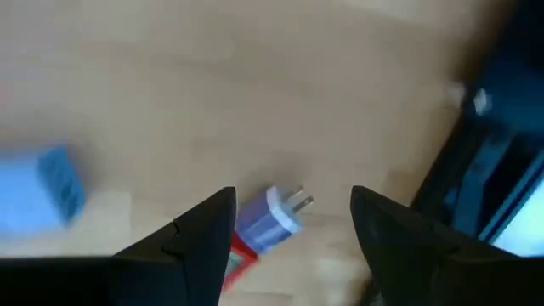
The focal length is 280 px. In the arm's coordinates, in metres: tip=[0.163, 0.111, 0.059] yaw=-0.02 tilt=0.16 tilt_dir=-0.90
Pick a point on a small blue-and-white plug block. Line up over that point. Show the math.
Small blue-and-white plug block: pixel (42, 192)
Spot straight below the gripper: (275, 126)
Error right in the picture ~ -0.130 m
Error up in the picture ~ -0.021 m
Picture right, in the arm's axes = (cos(yaw), sin(yaw)) = (cos(-0.02), sin(-0.02)) = (1.000, -0.020)
Picture up, in the arm's axes = (-sin(yaw), cos(yaw)) = (0.020, 1.000)
Move = error right * picture right + error up * picture up = -0.130 * (1.000, -0.020) + (-0.021) * (0.020, 1.000) = (-0.130, -0.018) m
New position = tip + move = (0.163, 0.111) + (-0.130, -0.018) = (0.033, 0.093) m
Distance to move = sqrt((-0.130)**2 + (-0.018)**2) = 0.131 m
Lined up to begin with (within 0.02 m)? 0.131 >= 0.02, so no
